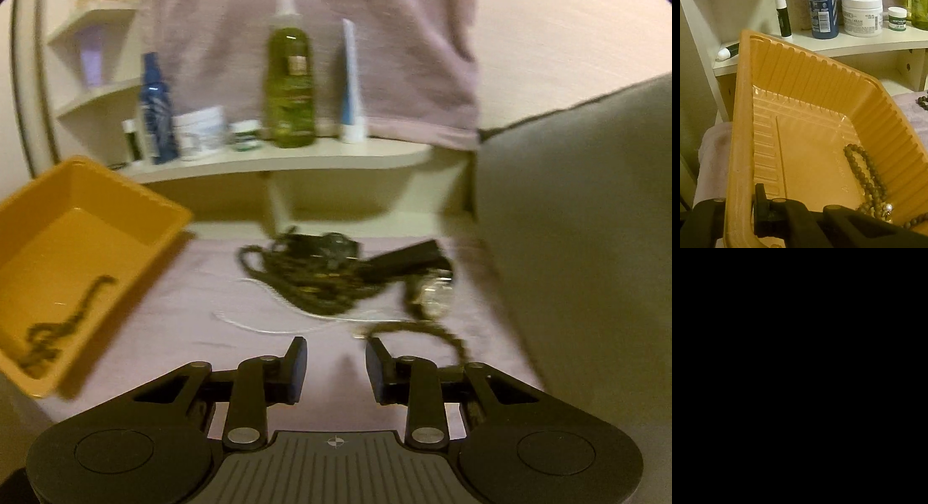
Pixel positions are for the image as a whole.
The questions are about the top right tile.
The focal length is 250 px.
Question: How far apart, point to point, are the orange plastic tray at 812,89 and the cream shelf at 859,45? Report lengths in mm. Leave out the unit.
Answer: 92

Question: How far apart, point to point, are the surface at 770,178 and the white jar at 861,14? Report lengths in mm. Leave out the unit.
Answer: 256

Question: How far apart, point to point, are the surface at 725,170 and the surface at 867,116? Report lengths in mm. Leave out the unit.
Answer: 195

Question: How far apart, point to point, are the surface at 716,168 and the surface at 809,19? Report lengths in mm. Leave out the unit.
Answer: 255

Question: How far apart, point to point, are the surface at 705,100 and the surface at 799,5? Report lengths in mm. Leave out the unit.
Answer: 251

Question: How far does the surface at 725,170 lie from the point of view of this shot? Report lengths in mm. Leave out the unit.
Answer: 296

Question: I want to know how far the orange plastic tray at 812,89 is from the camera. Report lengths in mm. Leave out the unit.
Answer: 320

